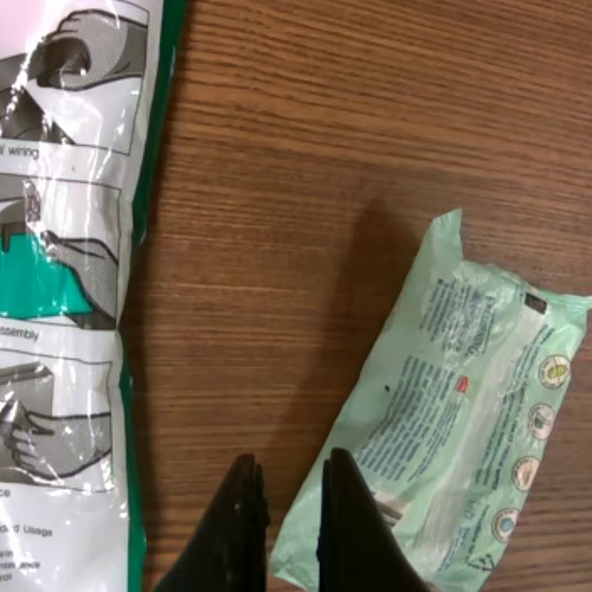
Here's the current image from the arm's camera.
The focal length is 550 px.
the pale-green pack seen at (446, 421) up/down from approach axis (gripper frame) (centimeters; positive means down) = 4
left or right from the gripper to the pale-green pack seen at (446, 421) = right
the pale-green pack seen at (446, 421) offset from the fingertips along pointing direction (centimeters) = 7
